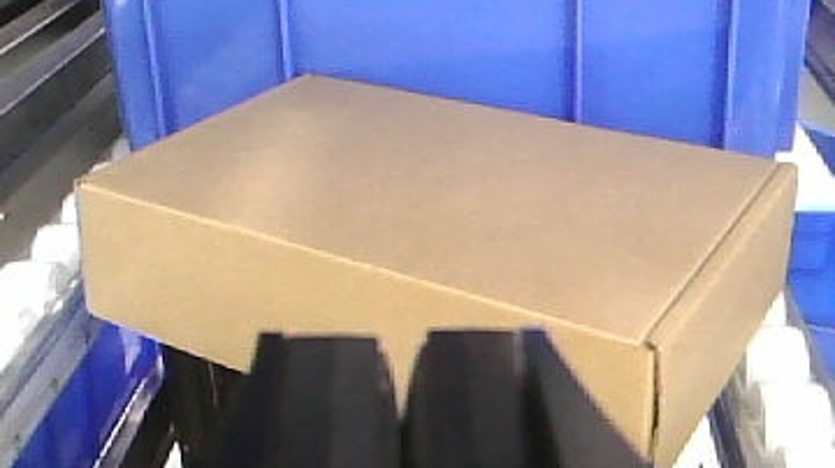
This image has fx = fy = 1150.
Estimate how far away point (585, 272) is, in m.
0.360
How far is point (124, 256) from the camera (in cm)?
42.6
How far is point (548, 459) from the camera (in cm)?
9.2
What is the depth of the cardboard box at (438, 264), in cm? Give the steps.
True size ≈ 25.2 cm
Edge pixels: (78, 197), (760, 324)
Size in pixels = √((760 − 78)² + (324 − 197)²) = 694 px
Depth = focal length × true size ÷ size in pixels = 1150 × 25.2 ÷ 694 = 41.8 cm
